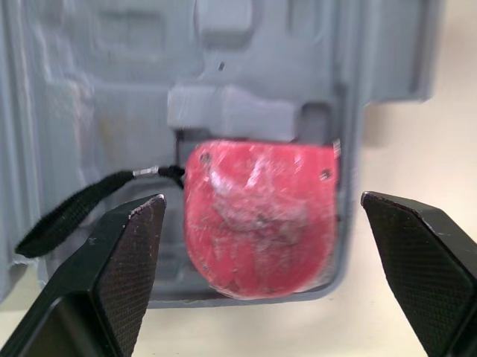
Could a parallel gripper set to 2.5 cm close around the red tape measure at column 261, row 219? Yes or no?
No
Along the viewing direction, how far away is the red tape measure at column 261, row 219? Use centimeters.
Depth: 10.9 cm.
